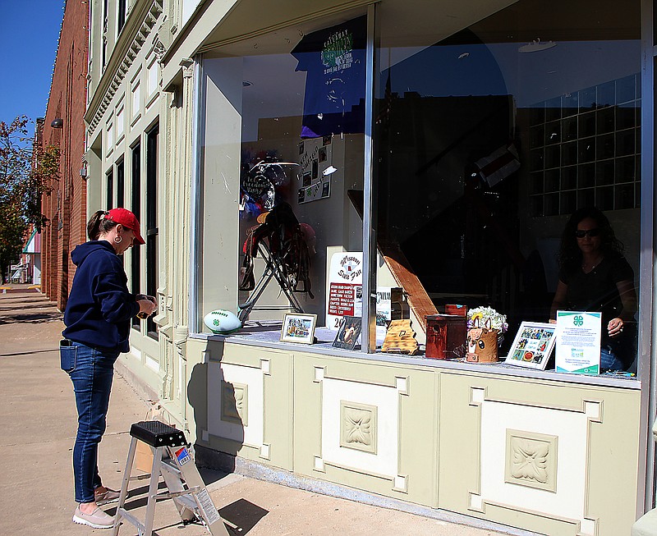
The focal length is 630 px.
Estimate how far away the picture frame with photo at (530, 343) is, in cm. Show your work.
Opposite edges: (534, 322), (527, 368)
Physical span ≈ 26.0 cm
Apparent span = √((534 − 527)² + (368 − 322)²) = 47 px
Distance = focal length × physical span / apparent span = 630 × 26.0 / 47 = 348.5 cm
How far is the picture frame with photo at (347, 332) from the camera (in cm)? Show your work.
Opposite edges: (354, 316), (342, 349)
Physical span ≈ 23.3 cm
Apparent span = √((354 − 342)² + (349 − 316)²) = 35 px
Distance = focal length × physical span / apparent span = 630 × 23.3 / 35 = 419.4 cm
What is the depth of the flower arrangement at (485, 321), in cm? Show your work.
Opposite edges: (467, 316), (507, 323)
Physical span ≈ 24.8 cm
Apparent span = √((507 − 467)² + (323 − 316)²) = 41 px
Distance = focal length × physical span / apparent span = 630 × 24.8 / 41 = 381.1 cm
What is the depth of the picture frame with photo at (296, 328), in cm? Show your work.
Opposite edges: (281, 328), (315, 328)
Physical span ≈ 24.0 cm
Apparent span = 315 − 281 = 34 px
Distance = focal length × physical span / apparent span = 630 × 24.0 / 34 = 444.7 cm
